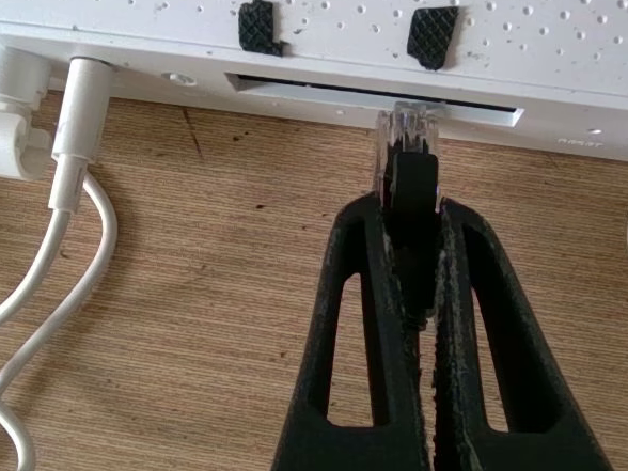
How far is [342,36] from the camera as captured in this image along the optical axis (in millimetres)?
121

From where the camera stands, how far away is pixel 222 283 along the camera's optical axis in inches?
5.97

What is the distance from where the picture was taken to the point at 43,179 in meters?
0.160

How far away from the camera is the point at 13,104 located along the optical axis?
0.455 feet

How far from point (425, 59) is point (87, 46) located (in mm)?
61

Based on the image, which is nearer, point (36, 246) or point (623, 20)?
point (623, 20)

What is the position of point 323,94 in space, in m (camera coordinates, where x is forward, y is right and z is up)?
(0.140, 0.002, 0.028)

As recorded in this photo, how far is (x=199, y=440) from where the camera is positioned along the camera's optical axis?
14.7cm

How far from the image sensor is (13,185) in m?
0.161

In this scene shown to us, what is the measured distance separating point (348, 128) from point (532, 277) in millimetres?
51

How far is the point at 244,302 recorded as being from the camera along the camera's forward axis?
15.1 centimetres

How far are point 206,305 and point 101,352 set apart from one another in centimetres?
2.5

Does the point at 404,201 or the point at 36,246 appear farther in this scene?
the point at 36,246

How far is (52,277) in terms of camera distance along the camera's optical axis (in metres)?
0.156

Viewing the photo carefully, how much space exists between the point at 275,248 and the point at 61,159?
0.151ft

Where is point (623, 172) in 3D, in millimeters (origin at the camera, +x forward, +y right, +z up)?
(146, 66, 13)

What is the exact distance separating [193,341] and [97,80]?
0.185 ft

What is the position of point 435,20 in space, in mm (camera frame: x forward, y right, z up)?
(118, 21, 36)

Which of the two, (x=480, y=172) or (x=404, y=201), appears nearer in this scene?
(x=404, y=201)

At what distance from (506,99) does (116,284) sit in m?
0.090

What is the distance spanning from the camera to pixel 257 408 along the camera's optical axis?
14.7cm
